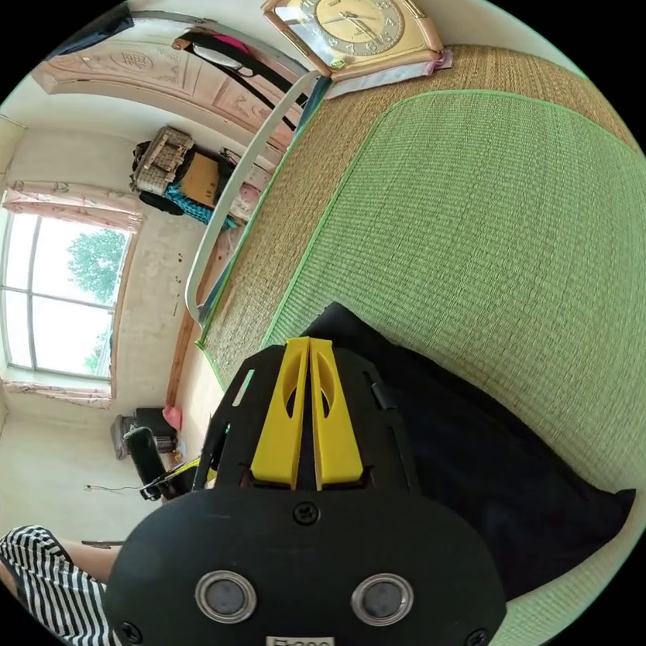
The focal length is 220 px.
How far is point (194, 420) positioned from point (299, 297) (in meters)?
2.310

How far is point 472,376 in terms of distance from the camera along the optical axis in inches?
6.21

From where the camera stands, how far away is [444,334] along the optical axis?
0.182 metres

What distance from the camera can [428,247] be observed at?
0.676 ft

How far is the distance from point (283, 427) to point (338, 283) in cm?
22.7

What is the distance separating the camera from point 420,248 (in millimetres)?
212

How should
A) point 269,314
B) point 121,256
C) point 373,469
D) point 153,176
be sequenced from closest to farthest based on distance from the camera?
1. point 373,469
2. point 269,314
3. point 153,176
4. point 121,256

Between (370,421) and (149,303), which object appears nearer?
(370,421)

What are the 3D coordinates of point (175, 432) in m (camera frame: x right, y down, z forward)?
(-2.003, 1.455, 2.274)

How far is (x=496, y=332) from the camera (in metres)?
0.152

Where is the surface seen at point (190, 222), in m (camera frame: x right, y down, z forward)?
(-1.322, -1.056, 1.841)

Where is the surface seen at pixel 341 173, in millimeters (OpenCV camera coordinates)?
(33, -248, 315)

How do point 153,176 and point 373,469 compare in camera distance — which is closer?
point 373,469

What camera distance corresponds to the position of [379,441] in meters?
0.065

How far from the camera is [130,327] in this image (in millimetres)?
1880

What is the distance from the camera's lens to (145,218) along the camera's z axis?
5.058 feet

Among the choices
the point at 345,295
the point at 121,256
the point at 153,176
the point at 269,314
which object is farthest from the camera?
the point at 121,256

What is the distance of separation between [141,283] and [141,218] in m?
0.683

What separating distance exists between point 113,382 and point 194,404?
1.362m

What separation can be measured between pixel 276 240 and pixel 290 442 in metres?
0.395

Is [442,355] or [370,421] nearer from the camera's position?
[370,421]

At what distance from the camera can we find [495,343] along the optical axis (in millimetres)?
150

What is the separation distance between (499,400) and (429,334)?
0.282 ft
